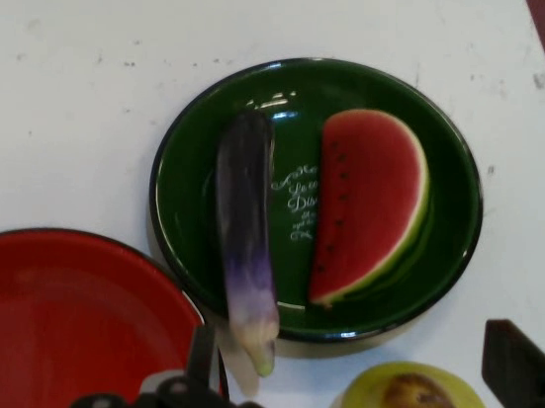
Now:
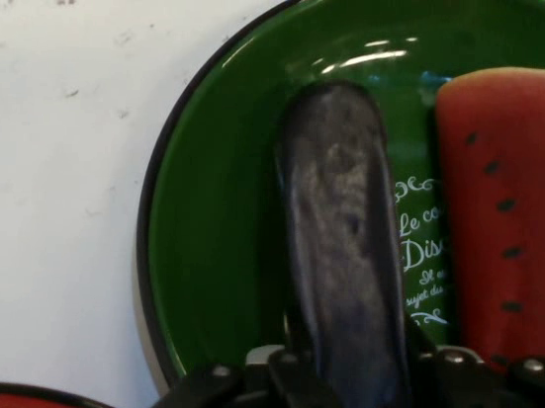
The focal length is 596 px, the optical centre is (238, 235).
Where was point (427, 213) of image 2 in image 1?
[311, 184]
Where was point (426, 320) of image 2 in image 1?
[302, 235]
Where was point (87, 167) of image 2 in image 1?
[129, 147]
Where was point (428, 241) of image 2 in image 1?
[309, 197]
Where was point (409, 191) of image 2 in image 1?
[303, 172]
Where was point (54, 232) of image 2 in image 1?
[107, 178]
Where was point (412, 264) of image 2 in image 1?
[299, 207]
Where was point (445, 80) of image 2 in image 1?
[330, 116]
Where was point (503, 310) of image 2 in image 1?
[334, 224]
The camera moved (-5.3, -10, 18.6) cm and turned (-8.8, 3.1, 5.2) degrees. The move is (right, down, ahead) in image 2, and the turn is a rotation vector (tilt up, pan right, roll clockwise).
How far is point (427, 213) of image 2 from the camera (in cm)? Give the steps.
Match in image 1: (311, 184)
Lens distortion: small
Without the rotation = (311, 184) rotated by (8.8, -3.1, -5.2) degrees = (271, 85)
Shift in x = 271 - 427 = -156 px
Pixels from centre = 271 - 238 = 33 px
Depth = (focal length * move right - pixels from centre * move ahead) / shift = (596 * (-5.3) - 33 * 18.6) / (-156) = (-3158.8 - 613.8) / (-156) = -3772.6 / (-156) = 24.2 cm
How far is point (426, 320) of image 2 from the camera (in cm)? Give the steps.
Match in image 1: (302, 235)
Lens distortion: small
Without the rotation = (302, 235) rotated by (8.8, -3.1, -5.2) degrees = (266, 139)
Shift in y = 139 - 320 = -181 px
Pixels from centre = 139 - 235 = -96 px
Depth = (focal length * move down - pixels from centre * move ahead) / shift = (596 * (-10) - (-96) * 18.6) / (-181) = (-5960 - (-1785.6)) / (-181) = -4174.4 / (-181) = 23.1 cm
